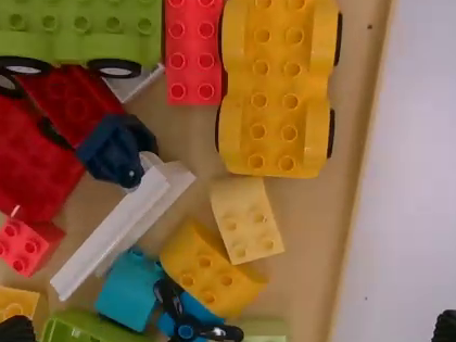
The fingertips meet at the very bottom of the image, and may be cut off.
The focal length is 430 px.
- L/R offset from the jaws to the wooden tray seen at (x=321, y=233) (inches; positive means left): -2
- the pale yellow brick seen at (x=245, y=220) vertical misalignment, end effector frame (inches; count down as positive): 2
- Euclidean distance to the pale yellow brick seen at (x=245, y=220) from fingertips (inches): 6
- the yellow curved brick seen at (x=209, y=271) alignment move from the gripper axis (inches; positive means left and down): [1, 3]
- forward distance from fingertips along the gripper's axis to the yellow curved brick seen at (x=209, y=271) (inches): 5
